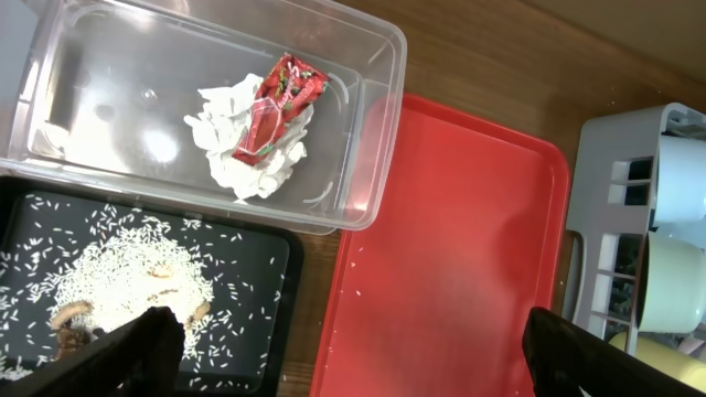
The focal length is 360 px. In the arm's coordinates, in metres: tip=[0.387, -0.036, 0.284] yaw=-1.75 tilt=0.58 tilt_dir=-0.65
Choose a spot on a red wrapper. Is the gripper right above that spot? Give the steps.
Red wrapper: pixel (292, 87)
Spot straight below the gripper: (271, 246)
Error right in the image: about 0.015 m
Error up in the image: about 0.162 m
Image right, in the arm's axes = (cos(yaw), sin(yaw)) = (cos(-1.75), sin(-1.75)) = (-0.178, -0.984)
Image up, in the arm's axes = (-sin(yaw), cos(yaw)) = (0.984, -0.178)
Move = error right * image right + error up * image up = 0.015 * (-0.178, -0.984) + 0.162 * (0.984, -0.178) = (0.157, -0.044) m
Goal = tip + move = (0.387, -0.036) + (0.157, -0.044) = (0.544, -0.080) m
Length of the move = sqrt(0.157^2 + (-0.044)^2) = 0.163 m
Lined up (within 0.02 m)? 0.163 >= 0.02, so no
